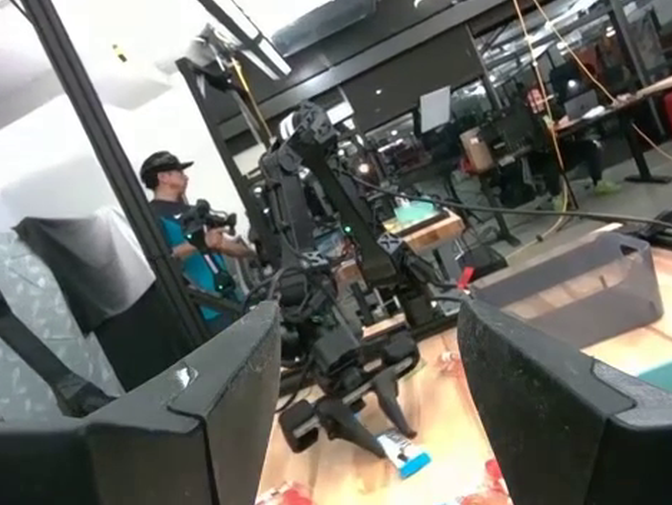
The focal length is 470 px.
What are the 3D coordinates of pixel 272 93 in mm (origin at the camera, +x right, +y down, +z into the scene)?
(-608, -1527, 4493)

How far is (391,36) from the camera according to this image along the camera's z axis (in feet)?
14.113

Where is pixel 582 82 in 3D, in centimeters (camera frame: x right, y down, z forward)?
(224.5, -154.7, 419.5)

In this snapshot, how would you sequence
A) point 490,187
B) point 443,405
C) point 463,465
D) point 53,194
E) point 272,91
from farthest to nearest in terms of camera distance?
point 272,91 > point 490,187 > point 53,194 > point 443,405 > point 463,465

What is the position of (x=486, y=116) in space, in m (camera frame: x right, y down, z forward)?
(1.397, -1.260, 4.314)

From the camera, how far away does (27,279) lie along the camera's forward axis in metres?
2.715

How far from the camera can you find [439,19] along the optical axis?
13.896 feet

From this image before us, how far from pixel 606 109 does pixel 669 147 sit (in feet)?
3.629

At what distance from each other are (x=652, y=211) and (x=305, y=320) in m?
3.454

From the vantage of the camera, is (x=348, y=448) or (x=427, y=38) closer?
(x=348, y=448)

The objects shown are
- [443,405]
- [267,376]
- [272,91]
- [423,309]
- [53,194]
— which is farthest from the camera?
[272,91]

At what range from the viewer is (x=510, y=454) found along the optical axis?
0.278 feet

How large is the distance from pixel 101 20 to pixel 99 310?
1821 mm

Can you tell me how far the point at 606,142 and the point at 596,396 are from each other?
494.0 centimetres

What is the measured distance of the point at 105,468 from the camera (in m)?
0.036

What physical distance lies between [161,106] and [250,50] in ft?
2.976

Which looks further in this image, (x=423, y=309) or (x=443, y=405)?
(x=423, y=309)

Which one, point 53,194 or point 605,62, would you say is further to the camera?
point 605,62

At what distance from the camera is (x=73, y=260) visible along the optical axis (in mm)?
3103

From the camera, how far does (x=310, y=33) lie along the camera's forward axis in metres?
4.150

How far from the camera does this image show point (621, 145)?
166.68 inches

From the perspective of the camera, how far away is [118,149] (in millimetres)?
763

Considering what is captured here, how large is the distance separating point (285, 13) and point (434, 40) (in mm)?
1447
